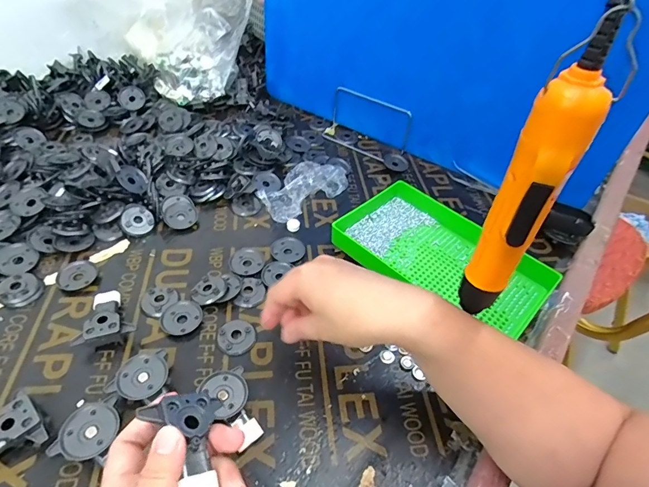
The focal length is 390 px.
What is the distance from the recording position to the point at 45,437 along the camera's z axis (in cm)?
32.7

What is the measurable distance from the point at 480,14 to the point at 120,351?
56.2 cm

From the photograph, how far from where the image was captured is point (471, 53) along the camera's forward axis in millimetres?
524

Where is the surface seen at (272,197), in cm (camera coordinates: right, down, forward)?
(-7.6, -6.6, 57.4)

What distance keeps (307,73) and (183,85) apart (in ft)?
0.743

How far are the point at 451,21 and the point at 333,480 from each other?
0.557 metres

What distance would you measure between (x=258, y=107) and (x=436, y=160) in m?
0.342

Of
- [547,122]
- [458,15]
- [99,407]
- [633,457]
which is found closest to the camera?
[547,122]

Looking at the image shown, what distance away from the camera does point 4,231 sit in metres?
0.477

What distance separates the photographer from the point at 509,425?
0.990ft

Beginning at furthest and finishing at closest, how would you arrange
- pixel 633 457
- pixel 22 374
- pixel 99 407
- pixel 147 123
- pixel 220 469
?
pixel 147 123
pixel 22 374
pixel 99 407
pixel 633 457
pixel 220 469

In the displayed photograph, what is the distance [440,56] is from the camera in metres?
0.566

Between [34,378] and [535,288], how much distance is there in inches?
21.60

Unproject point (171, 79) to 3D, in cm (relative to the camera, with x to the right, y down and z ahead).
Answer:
(-27.7, -29.7, 71.3)

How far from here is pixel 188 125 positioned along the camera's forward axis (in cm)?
69.2

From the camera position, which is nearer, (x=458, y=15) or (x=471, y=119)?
(x=458, y=15)

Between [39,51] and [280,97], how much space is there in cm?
43.1

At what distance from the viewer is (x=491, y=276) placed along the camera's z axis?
0.965 feet

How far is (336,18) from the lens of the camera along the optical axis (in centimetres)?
65.1

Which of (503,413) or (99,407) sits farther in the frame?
(99,407)

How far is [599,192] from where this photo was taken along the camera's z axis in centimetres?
66.0

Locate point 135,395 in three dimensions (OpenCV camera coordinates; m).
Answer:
(-0.165, 0.132, 0.343)

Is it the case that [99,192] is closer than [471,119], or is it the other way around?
[99,192]
